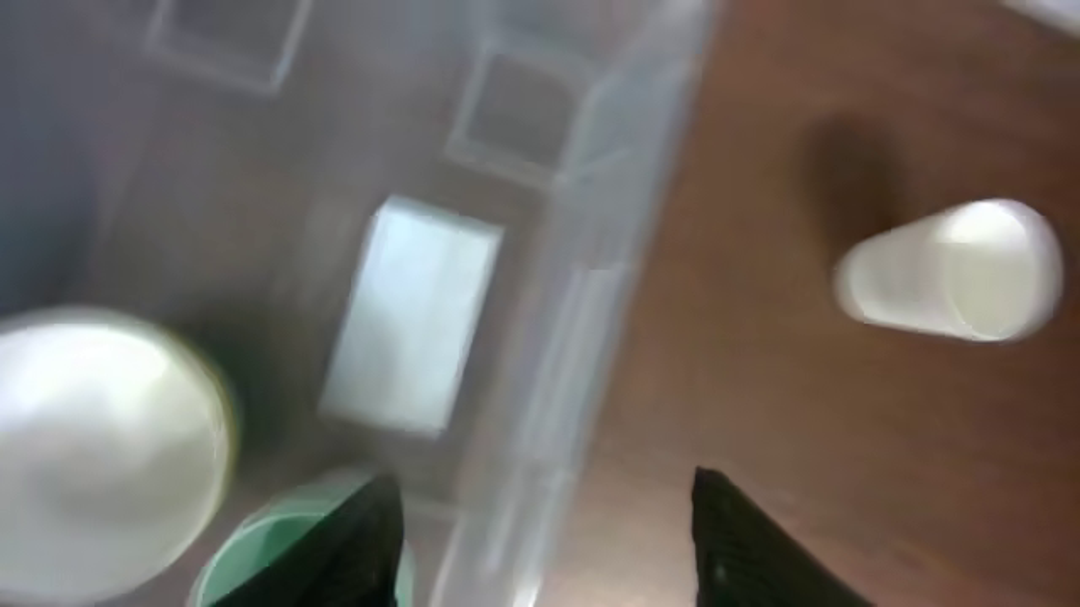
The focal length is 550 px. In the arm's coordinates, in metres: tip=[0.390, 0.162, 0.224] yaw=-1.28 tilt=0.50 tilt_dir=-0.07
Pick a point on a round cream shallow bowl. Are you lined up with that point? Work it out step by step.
Round cream shallow bowl: at (118, 424)
Going straight down, the gripper lands at: (462, 376)
Gap right in the image ~ -0.170 m
Gap up in the image ~ -0.019 m
Image right, in the arm's axes = (cos(yaw), sin(yaw)) = (cos(-1.28), sin(-1.28)) = (0.287, -0.958)
Image up, in the arm's axes = (-sin(yaw), cos(yaw)) = (0.958, 0.287)
Move = gap right * image right + gap up * image up = -0.170 * (0.287, -0.958) + (-0.019) * (0.958, 0.287) = (-0.067, 0.157) m
Target = tip + move = (0.390, 0.162) + (-0.067, 0.157) = (0.323, 0.319) m
Length of the move = sqrt((-0.067)**2 + 0.157**2) = 0.171 m
Lined up (within 0.02 m)? 0.171 >= 0.02, so no
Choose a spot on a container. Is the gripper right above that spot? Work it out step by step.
Container: at (954, 277)
Going straight down, the gripper lands at: (462, 376)
Gap right in the image ~ 0.267 m
Gap up in the image ~ 0.059 m
Image right, in the arm's axes = (cos(yaw), sin(yaw)) = (cos(-1.28), sin(-1.28)) = (0.287, -0.958)
Image up, in the arm's axes = (-sin(yaw), cos(yaw)) = (0.958, 0.287)
Move = gap right * image right + gap up * image up = 0.267 * (0.287, -0.958) + 0.059 * (0.958, 0.287) = (0.133, -0.239) m
Target = tip + move = (0.390, 0.162) + (0.133, -0.239) = (0.523, -0.077) m
Length of the move = sqrt(0.133**2 + (-0.239)**2) = 0.274 m
Lined up (within 0.02 m)? 0.274 >= 0.02, so no
